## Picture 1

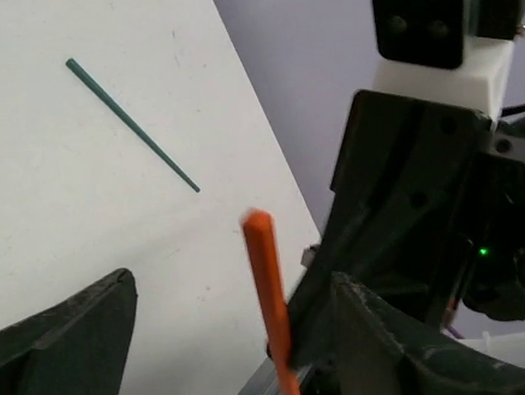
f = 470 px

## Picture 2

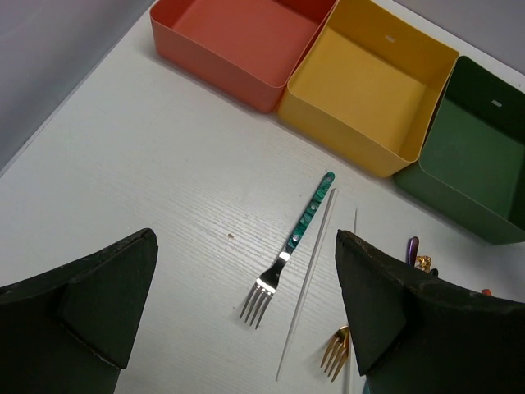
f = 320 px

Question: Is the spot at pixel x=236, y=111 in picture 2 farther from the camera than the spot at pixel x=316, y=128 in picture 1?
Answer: No

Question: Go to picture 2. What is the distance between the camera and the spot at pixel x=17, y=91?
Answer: Around 364 mm

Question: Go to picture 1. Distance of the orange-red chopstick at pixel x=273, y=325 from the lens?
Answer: Around 148 mm

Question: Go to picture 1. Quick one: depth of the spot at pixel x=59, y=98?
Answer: Around 412 mm

